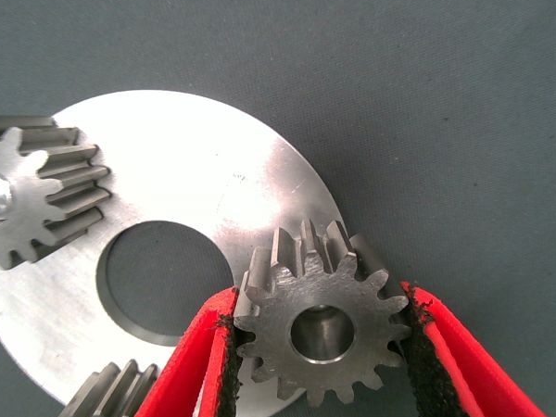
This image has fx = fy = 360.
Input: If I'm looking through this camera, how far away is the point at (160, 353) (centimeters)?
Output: ~13.6 cm
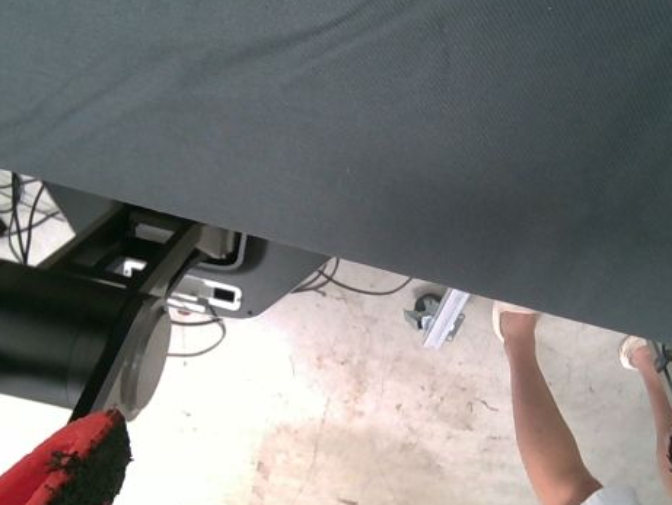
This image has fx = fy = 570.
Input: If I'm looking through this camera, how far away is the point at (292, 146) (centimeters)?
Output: ~20.2 cm
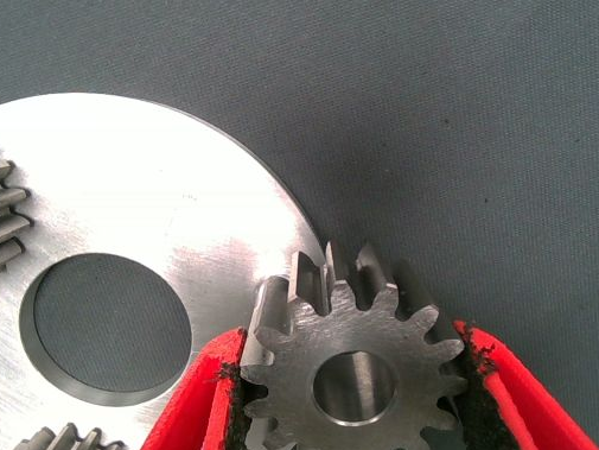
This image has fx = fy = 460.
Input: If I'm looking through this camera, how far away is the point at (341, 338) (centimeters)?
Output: ~7.8 cm
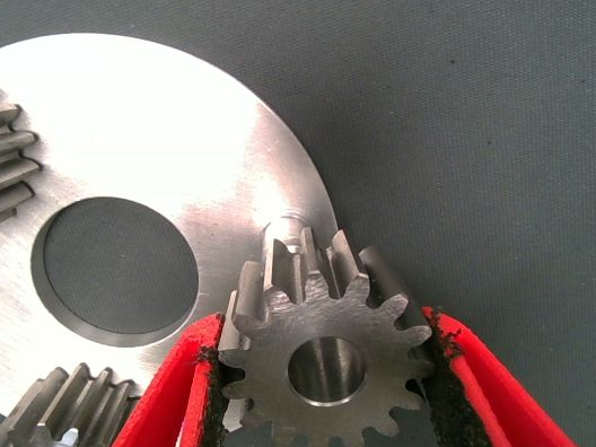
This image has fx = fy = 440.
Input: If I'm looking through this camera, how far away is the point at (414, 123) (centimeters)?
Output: ~12.5 cm
